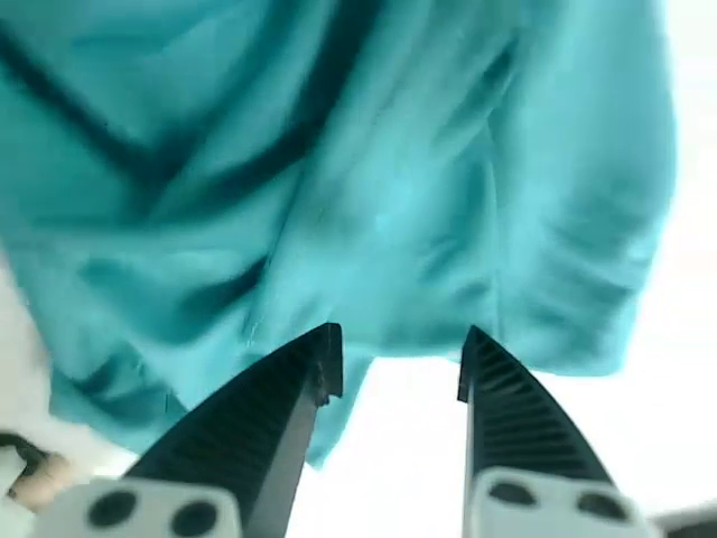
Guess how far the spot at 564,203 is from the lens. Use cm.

15.7 centimetres.

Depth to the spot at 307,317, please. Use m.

0.172 metres.

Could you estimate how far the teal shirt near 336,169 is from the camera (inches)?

5.8 inches.

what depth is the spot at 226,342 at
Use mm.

172 millimetres.

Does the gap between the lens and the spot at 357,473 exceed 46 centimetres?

Nope.

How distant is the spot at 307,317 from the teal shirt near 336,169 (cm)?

5.4 centimetres.

